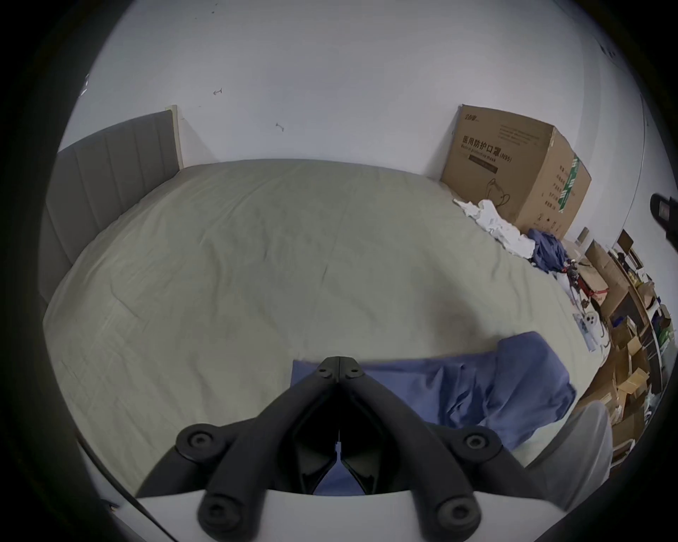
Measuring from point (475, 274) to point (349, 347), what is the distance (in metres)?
0.337

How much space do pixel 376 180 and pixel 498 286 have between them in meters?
0.594

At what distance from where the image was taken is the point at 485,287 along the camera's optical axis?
35.5 cm

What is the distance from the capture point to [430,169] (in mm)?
990

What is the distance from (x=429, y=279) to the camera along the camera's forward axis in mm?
349

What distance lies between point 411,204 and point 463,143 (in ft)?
2.066

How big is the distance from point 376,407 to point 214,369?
0.692 ft

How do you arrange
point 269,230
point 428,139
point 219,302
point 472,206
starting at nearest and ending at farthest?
1. point 219,302
2. point 269,230
3. point 472,206
4. point 428,139

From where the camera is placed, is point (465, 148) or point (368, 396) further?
point (465, 148)

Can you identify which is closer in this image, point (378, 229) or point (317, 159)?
point (378, 229)

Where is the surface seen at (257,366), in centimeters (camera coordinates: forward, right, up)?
(20.1, -9.4, -10.9)

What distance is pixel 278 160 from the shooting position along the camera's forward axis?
2.776 ft

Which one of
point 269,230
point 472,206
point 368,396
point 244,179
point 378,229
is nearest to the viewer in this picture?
point 368,396

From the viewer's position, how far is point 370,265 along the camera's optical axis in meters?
0.355

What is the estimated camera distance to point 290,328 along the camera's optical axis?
0.806ft

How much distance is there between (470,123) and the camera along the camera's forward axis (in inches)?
26.79

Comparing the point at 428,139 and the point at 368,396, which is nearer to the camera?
the point at 368,396

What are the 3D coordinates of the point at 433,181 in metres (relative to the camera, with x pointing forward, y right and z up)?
(0.930, 0.503, 0.482)

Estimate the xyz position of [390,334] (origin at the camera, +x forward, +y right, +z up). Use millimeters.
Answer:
(257, 68, -85)

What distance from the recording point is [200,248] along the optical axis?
33.0 cm

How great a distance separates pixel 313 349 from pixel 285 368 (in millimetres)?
41

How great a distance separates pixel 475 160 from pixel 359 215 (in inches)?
29.59

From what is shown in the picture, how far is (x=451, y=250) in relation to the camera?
0.438 meters
